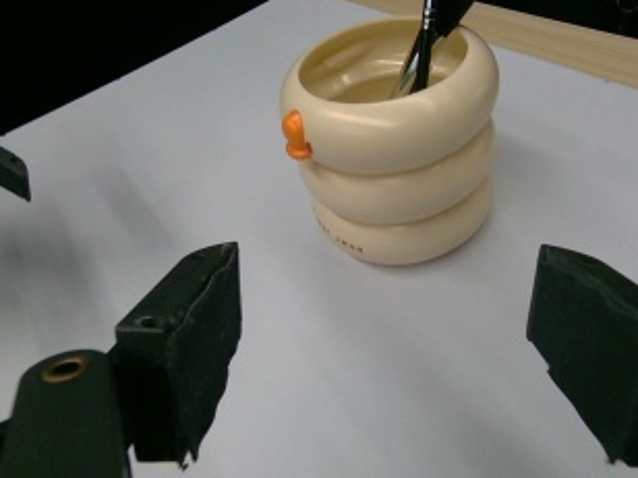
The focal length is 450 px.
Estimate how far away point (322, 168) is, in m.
0.213
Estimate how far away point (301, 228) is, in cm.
28.5
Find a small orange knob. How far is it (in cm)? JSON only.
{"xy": [293, 135], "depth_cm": 19.7}
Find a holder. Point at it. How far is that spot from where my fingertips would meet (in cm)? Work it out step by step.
Where the fingertips would meet: at (376, 264), depth ≈ 11.2 cm
Holder: at (390, 145), depth ≈ 18.5 cm
Forward = object depth - fingertip depth = 18.5 - 11.2 = 7.3 cm
Right of the fingertips ≈ 1.1 cm
Down from the fingertips ≈ -4.4 cm
Distance = √(forward² + right² + down²) = √(7.3² + 1.1² + (-4.4)²) = 8.6 cm
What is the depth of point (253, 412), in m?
0.212
